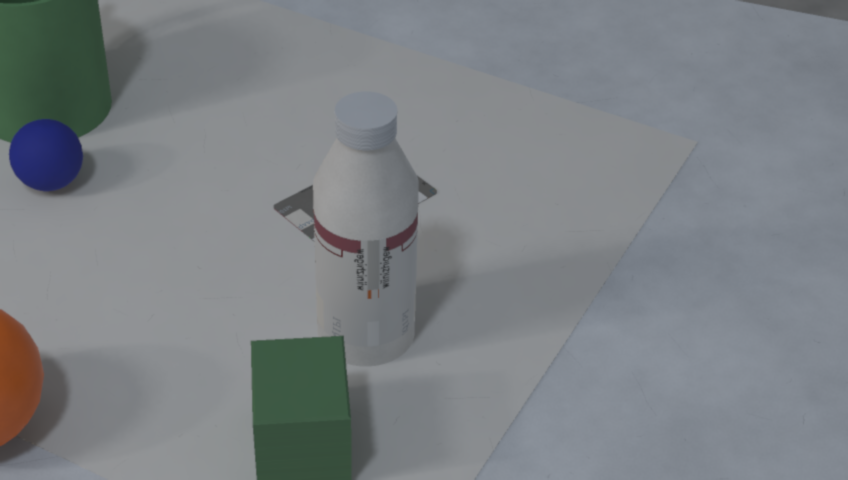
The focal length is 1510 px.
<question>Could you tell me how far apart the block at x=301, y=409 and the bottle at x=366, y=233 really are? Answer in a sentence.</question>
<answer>The distance of the block at x=301, y=409 from the bottle at x=366, y=233 is about 9.3 cm.</answer>
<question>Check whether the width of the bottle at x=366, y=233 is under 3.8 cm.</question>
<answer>no</answer>
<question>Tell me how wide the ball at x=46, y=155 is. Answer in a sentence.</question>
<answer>Width-wise, the ball at x=46, y=155 comes in at 4.1 cm.</answer>
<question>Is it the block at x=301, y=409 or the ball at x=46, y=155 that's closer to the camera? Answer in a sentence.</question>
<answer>Between the ball at x=46, y=155 and the block at x=301, y=409, the nearer to the camera turns out to be the block.</answer>
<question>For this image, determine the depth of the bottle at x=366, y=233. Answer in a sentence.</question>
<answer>The distance from the camera to the bottle at x=366, y=233 comes out to 74.1 cm.</answer>
